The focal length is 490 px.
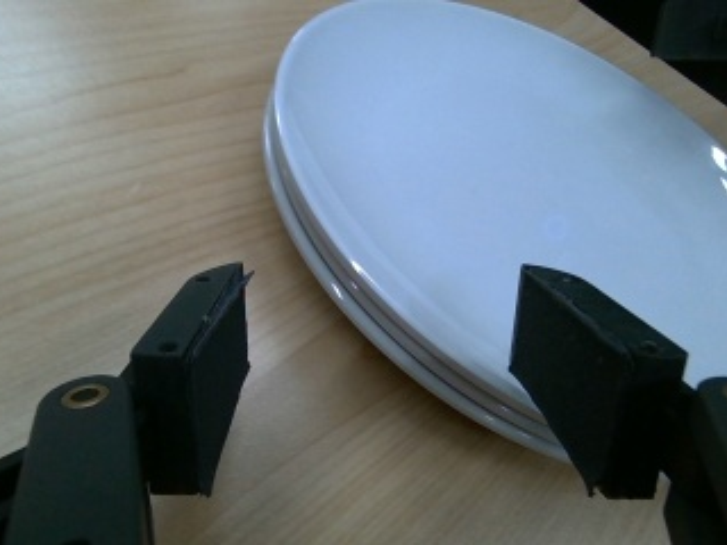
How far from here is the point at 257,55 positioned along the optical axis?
0.670 ft

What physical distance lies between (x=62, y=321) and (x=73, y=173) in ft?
0.163

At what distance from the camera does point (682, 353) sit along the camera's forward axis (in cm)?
6.6

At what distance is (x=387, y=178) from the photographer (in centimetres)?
16.6

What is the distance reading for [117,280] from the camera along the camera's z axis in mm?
125

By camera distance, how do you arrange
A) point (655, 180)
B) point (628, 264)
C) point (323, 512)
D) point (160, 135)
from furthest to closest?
1. point (655, 180)
2. point (628, 264)
3. point (160, 135)
4. point (323, 512)

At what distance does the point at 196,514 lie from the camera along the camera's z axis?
0.101 m

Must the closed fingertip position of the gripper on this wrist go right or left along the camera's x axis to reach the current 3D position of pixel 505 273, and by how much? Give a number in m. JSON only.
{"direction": "right", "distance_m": 0.042}

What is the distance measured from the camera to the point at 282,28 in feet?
0.733

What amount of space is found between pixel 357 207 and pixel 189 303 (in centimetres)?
8.0

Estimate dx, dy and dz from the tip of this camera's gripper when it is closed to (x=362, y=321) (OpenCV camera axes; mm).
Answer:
(-4, 4, 7)

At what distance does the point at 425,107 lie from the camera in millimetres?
193

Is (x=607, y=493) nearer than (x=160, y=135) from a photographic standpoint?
Yes

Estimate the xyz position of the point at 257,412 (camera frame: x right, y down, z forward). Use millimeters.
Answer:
(-26, 34, 118)

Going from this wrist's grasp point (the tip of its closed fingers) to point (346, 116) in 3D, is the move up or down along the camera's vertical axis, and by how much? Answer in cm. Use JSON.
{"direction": "up", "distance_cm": 6.1}

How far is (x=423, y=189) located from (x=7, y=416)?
0.133 meters

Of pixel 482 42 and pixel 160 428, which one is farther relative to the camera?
pixel 482 42

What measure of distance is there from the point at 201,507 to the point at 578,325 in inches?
3.26

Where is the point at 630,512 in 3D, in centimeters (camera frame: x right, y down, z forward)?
(7.2, 6.5, 13.6)

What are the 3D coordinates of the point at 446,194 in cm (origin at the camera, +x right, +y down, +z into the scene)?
(2.9, -2.7, 17.4)

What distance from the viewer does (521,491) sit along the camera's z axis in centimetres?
12.9

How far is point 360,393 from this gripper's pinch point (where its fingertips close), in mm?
30

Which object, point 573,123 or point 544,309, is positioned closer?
point 544,309

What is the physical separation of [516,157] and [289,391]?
133mm

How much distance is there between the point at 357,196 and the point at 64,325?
8.8 centimetres

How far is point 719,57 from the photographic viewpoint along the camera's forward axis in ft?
0.692

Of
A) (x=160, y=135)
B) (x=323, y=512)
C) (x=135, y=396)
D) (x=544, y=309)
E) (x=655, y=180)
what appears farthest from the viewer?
(x=655, y=180)
